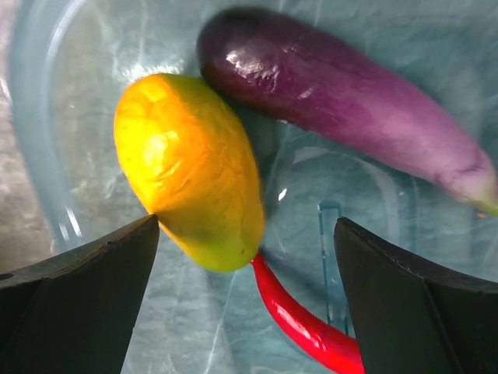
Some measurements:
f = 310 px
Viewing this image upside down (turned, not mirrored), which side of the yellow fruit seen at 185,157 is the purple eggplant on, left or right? left
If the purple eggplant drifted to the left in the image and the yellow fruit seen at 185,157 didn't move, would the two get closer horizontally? yes
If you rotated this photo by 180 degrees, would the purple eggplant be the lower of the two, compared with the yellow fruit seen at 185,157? yes
